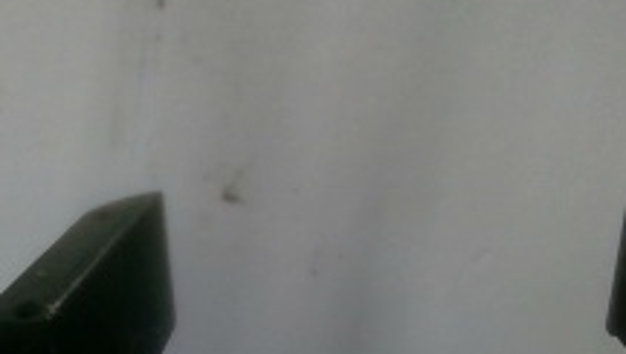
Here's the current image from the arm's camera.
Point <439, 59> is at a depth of 22.6 cm.
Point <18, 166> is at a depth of 24.9 cm.
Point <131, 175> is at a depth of 24.4 cm.
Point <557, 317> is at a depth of 22.7 cm.
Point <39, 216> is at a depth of 25.0 cm.
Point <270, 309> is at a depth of 24.0 cm.
